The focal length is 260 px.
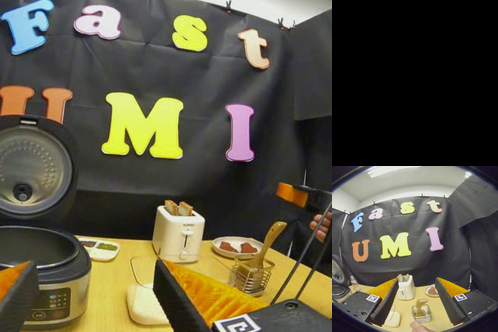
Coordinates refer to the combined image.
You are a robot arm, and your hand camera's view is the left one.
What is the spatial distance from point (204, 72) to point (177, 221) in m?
0.779

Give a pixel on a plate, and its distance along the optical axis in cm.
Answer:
(236, 246), 85.7 cm

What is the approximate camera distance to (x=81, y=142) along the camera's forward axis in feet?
3.101

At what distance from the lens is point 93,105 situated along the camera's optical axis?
37.52 inches

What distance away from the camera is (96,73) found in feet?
3.119

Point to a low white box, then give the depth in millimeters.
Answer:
(146, 301), 433 millimeters

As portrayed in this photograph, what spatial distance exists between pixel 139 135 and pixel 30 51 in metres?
0.631

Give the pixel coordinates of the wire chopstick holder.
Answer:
[254, 275]

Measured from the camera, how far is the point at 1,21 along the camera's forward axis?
0.792m

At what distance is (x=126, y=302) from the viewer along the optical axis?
1.512 ft

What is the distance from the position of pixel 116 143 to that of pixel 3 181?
555mm

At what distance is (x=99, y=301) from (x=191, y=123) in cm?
84.4

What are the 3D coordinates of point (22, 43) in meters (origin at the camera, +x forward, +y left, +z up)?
(0.837, 0.590, 0.614)

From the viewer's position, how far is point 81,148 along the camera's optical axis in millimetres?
948

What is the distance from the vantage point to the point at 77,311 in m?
0.325

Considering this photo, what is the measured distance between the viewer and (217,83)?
1.074 meters

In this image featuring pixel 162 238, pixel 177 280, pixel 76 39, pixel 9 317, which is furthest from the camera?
pixel 76 39

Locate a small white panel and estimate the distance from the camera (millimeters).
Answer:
(99, 249), 722 millimeters

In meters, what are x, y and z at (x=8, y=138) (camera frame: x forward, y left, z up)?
(0.449, 0.326, 0.064)

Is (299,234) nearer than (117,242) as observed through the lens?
No

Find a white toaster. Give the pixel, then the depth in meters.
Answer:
(177, 232), 0.686 meters

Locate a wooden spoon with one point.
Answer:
(267,242)

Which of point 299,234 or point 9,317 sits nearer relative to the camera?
point 9,317
